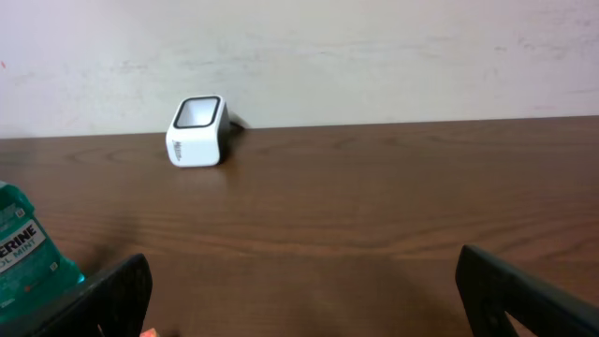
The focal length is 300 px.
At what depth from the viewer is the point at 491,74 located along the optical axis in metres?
0.519

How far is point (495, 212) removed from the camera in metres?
0.341

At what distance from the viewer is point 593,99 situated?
0.520m

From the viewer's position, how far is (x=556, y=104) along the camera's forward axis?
531mm

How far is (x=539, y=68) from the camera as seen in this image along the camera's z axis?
50.6 centimetres

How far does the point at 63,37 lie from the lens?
0.578 meters

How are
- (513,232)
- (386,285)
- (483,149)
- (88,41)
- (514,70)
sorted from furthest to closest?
(88,41) → (514,70) → (483,149) → (513,232) → (386,285)

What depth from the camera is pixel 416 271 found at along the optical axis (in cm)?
28.5

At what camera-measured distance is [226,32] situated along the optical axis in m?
0.538

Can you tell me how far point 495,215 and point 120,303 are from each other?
0.372 meters

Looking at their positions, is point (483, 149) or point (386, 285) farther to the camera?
point (483, 149)

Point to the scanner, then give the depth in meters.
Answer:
(197,131), 0.479 meters

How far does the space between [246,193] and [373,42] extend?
1.093 ft

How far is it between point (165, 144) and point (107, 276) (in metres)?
0.564

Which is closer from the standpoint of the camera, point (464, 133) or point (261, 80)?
point (464, 133)

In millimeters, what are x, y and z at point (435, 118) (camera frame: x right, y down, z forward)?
(261, -92, 568)

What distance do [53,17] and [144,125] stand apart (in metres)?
0.245

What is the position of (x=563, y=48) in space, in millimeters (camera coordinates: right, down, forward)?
(433, -193, 488)
